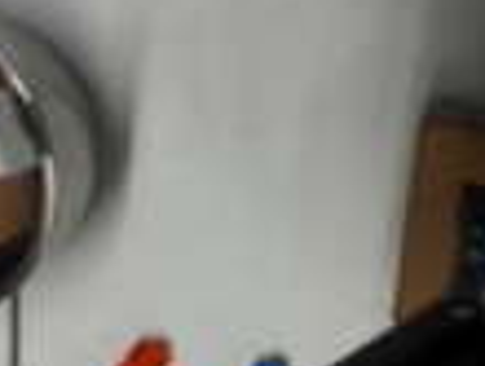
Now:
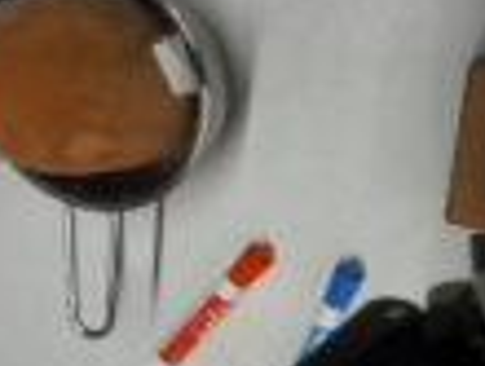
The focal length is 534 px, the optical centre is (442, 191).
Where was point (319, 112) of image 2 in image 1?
[225, 174]
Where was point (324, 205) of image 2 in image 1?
[235, 290]
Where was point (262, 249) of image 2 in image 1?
[155, 346]
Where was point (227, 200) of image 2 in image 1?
[105, 286]
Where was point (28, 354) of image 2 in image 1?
out of view
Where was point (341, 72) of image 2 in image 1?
[252, 123]
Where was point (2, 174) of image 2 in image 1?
out of view
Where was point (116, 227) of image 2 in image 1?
out of view
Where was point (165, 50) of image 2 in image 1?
out of view
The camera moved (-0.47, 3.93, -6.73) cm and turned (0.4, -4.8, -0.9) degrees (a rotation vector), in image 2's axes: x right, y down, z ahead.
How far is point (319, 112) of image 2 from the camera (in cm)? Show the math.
Same point in image 1: (225, 174)
Lens distortion: small
With the camera's turn undone = (225, 174) rotated by (-0.4, 4.8, 0.9) degrees = (276, 175)
Shift in y = 175 - 112 = 63 px
Pixels from centre = 175 - 191 = -16 px
Depth = (focal length * move down - pixels from centre * move ahead) / shift = (534 * 3.93 - (-16) * (-6.73)) / 63 = (2098.62 - 107.68) / 63 = 1990.94 / 63 = 31.6 cm
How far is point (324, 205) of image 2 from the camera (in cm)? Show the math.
Same point in image 1: (235, 290)
Lens distortion: small
With the camera's turn undone = (235, 290) rotated by (-0.4, 4.8, 0.9) degrees = (283, 288)
Shift in y = 288 - 205 = 83 px
Pixels from centre = 288 - 191 = 97 px
Depth = (focal length * move down - pixels from centre * move ahead) / shift = (534 * 3.93 - 97 * (-6.73)) / 83 = (2098.62 - (-652.81)) / 83 = 2751.43 / 83 = 33.1 cm
